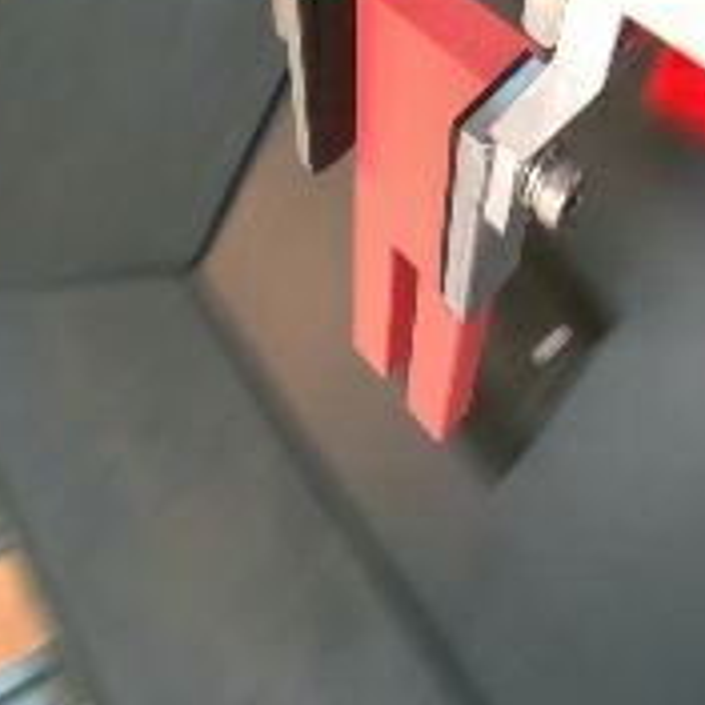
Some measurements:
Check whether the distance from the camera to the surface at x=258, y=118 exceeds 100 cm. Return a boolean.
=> false
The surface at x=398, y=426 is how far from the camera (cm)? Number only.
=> 47.9
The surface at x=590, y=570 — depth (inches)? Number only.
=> 16.2
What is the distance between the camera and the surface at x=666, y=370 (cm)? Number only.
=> 37.8
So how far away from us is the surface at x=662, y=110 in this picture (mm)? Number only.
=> 367
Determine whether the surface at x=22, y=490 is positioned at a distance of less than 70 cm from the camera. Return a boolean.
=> true
